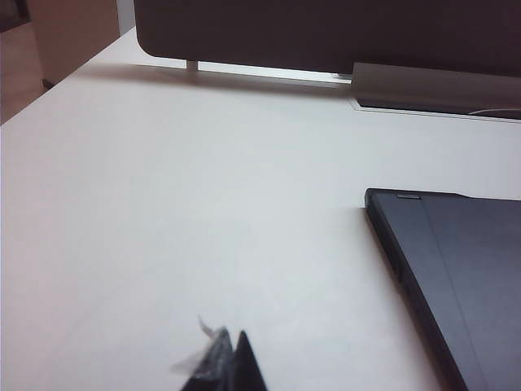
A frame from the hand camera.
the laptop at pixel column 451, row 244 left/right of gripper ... Right
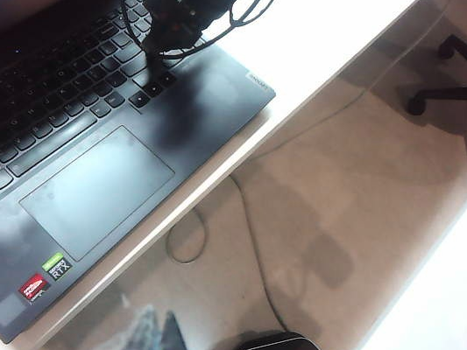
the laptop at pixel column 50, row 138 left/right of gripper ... Left
